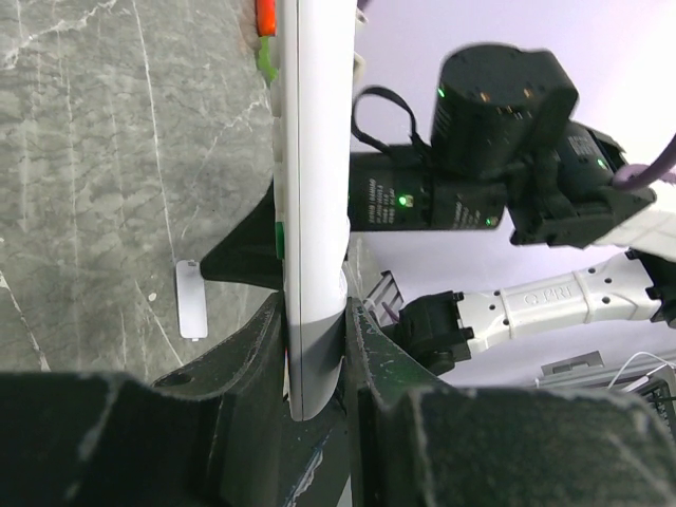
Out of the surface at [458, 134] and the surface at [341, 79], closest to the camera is the surface at [341, 79].
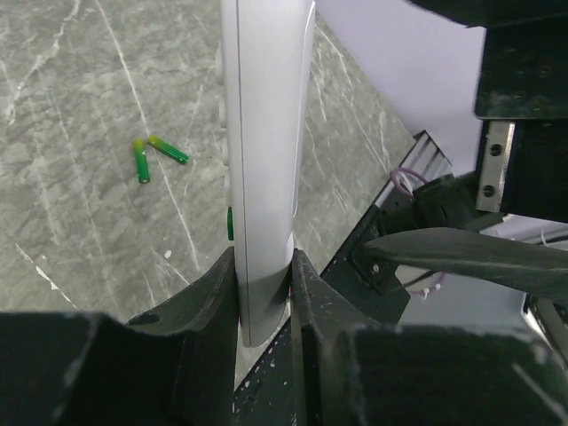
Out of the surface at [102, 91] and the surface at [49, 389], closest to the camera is the surface at [49, 389].
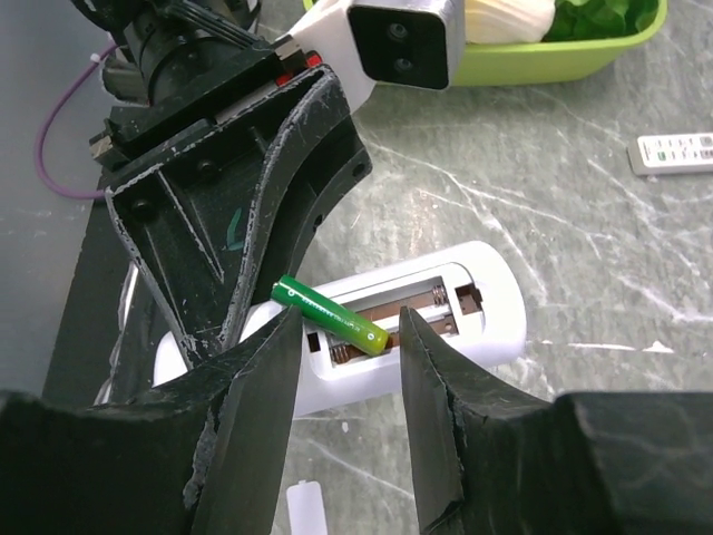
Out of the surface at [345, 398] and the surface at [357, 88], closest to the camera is the surface at [345, 398].
